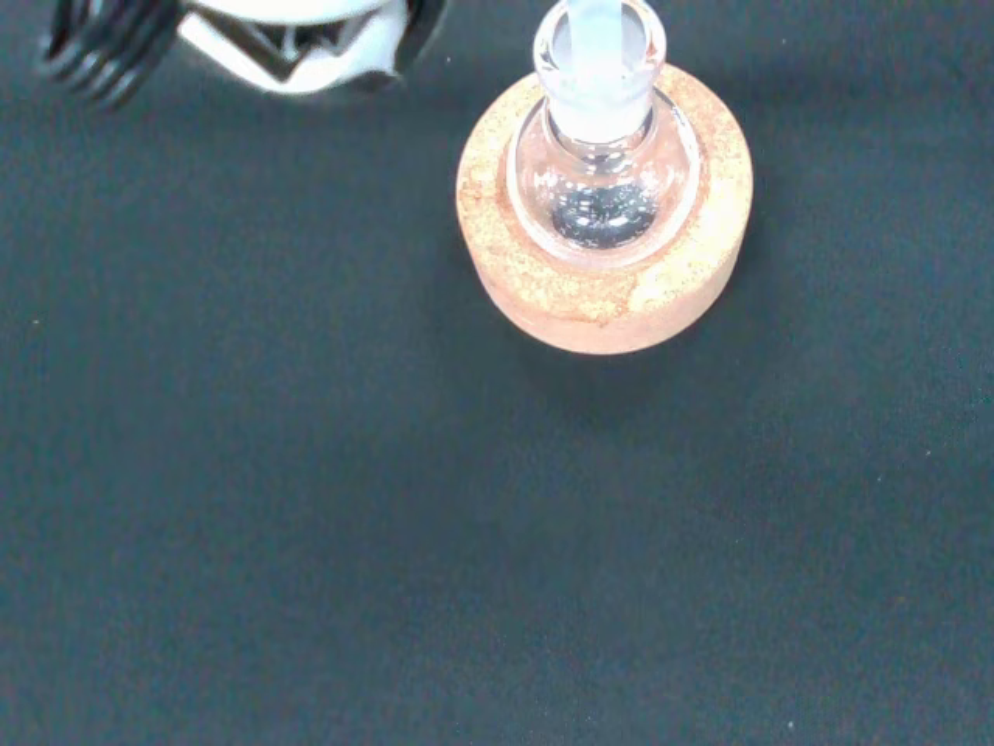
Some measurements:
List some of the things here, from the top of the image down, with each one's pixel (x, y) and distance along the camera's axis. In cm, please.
1. clear glass flask: [603, 171]; 23.6 cm
2. cork ring stand: [646, 302]; 24.3 cm

